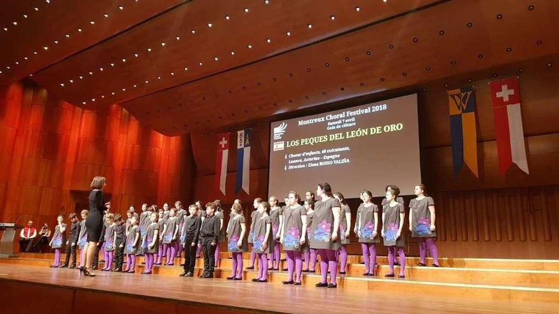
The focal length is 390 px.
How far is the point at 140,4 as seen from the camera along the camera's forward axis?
26.2 feet

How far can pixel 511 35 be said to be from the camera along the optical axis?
7.33m

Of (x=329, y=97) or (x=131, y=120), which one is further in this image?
(x=131, y=120)

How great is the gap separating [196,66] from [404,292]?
24.4 feet

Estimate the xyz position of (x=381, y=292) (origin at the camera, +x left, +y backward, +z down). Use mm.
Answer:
(-1203, -4574, 1604)

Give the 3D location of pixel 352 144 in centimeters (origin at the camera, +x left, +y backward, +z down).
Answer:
(-181, -955, -30)

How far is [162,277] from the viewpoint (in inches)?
240

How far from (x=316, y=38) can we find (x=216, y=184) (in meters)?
5.98

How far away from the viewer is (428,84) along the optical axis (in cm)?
934

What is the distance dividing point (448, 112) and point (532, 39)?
2424 mm

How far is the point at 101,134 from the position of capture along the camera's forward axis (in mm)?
13383

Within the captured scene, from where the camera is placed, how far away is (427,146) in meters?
9.75

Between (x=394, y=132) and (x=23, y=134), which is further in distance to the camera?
(x=23, y=134)

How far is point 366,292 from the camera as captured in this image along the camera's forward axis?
455cm

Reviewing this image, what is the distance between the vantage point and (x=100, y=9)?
817 cm

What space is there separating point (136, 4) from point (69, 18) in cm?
175

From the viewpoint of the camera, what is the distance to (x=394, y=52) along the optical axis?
27.6ft

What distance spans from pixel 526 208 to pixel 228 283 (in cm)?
710

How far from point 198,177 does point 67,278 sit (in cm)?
1056

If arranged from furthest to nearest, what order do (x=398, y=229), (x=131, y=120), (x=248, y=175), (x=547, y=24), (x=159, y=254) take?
1. (x=131, y=120)
2. (x=248, y=175)
3. (x=159, y=254)
4. (x=547, y=24)
5. (x=398, y=229)

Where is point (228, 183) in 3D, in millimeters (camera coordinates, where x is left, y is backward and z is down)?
(1748, -13422, 901)

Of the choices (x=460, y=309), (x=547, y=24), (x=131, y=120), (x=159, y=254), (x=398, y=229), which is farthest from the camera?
(x=131, y=120)

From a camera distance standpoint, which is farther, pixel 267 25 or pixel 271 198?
pixel 267 25
